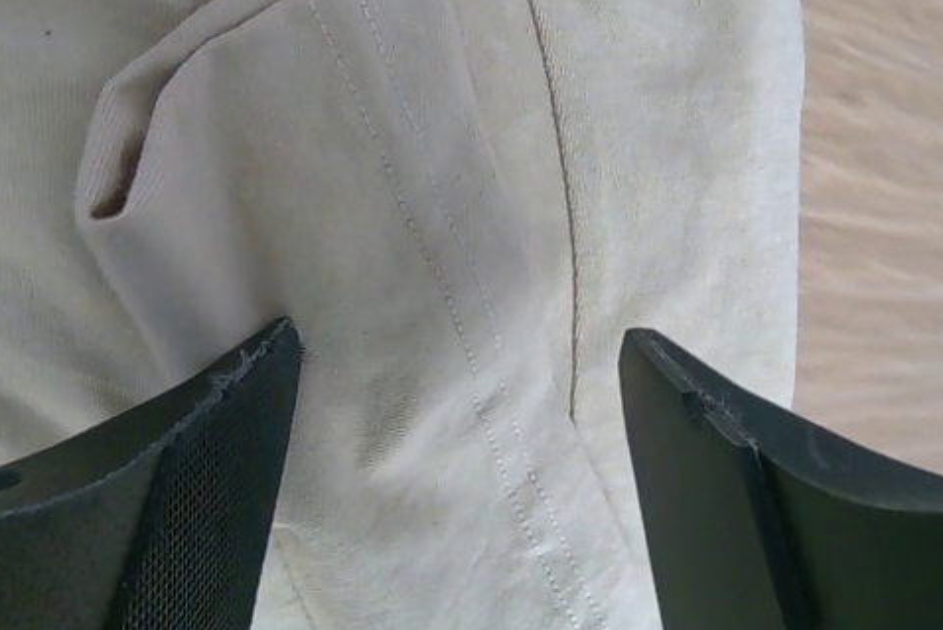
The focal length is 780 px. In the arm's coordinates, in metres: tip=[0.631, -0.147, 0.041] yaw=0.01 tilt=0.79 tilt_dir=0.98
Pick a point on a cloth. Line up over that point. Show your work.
Cloth: at (403, 56)
Going straight down, the gripper lands at: (442, 319)
Offset right in the picture ≈ -0.006 m
Offset up in the picture ≈ 0.051 m
Picture right, in the arm's axes = (cos(yaw), sin(yaw)) = (cos(0.01), sin(0.01)) = (1.000, 0.010)
Picture up, in the arm's axes = (-sin(yaw), cos(yaw)) = (-0.010, 1.000)
Move = offset right × picture right + offset up × picture up = -0.006 × (1.000, 0.010) + 0.051 × (-0.010, 1.000) = (-0.007, 0.051) m
New position = tip + move = (0.631, -0.147) + (-0.007, 0.051) = (0.624, -0.096) m
Length of the move = √((-0.007)² + 0.051²) = 0.051 m
Lined up to begin with (within 0.02 m)? 0.051 ≥ 0.02, so no
